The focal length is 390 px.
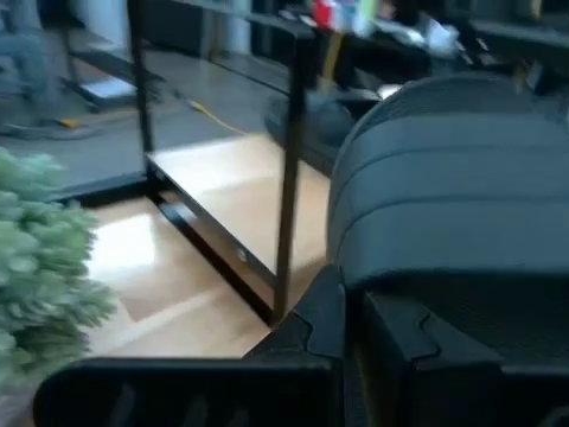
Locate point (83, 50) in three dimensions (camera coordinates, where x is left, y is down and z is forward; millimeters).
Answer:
(2124, -1727, 4154)

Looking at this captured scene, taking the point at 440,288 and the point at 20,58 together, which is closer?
the point at 440,288

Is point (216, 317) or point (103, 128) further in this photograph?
point (103, 128)

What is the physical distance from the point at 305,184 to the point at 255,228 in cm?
8.7

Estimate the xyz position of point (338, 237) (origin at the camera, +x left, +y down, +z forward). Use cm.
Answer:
(-1.5, 0.7, 10.9)

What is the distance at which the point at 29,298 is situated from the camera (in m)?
0.124

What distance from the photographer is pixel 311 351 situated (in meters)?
0.060

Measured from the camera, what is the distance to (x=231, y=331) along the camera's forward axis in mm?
252

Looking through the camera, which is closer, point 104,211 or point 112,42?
point 104,211

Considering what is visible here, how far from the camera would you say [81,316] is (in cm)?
14.5

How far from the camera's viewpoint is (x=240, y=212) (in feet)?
0.961

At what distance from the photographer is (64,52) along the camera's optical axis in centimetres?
314.6

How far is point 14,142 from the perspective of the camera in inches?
97.08

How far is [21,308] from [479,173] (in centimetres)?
14.6

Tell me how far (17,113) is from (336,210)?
3.354 meters

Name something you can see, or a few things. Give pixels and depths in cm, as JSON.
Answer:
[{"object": "wide strap", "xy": [487, 178], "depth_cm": 10.8}]

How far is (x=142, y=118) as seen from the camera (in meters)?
0.348

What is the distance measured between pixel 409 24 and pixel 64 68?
281.1 centimetres
